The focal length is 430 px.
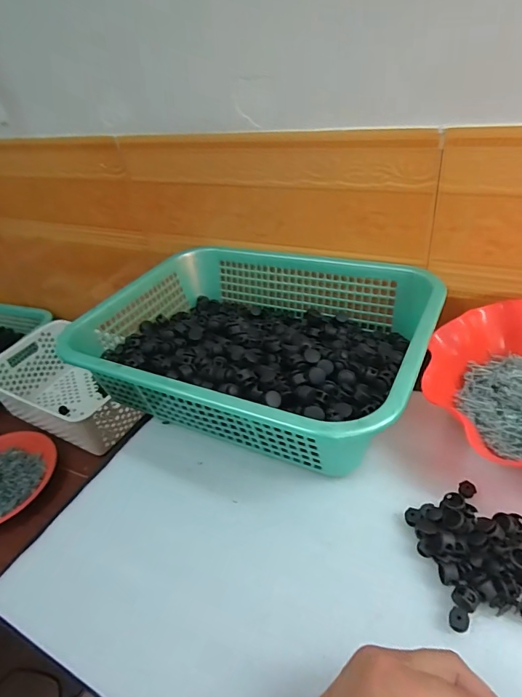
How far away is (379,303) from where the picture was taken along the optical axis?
1.849ft

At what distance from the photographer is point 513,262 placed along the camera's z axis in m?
0.486

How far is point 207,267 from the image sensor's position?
0.660 metres

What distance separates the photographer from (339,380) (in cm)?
40.8

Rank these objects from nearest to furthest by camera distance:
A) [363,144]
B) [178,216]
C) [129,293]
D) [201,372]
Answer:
[201,372], [363,144], [129,293], [178,216]

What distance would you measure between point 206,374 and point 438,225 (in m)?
0.320

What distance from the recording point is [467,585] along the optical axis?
315 mm

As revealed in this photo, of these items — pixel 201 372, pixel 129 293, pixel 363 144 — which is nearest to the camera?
pixel 201 372

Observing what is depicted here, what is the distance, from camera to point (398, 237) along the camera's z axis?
52.4 centimetres

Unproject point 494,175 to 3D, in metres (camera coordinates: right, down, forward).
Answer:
(0.245, -0.181, 0.447)

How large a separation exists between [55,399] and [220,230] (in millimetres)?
553

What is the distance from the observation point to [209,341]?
0.492 meters

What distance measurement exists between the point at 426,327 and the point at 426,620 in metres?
0.249

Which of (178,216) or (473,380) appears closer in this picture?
(473,380)

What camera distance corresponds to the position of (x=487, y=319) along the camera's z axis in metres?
0.477

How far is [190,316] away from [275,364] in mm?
238

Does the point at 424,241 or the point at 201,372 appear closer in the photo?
the point at 201,372

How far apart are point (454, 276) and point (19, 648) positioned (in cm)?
120.8

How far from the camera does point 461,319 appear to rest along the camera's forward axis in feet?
1.561

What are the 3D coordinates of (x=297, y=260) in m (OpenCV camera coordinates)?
(0.052, -0.123, 0.599)

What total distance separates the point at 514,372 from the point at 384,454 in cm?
16.4

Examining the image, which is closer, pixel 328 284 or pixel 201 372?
pixel 201 372

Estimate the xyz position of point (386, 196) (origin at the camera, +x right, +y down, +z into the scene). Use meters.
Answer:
(0.146, -0.177, 0.496)
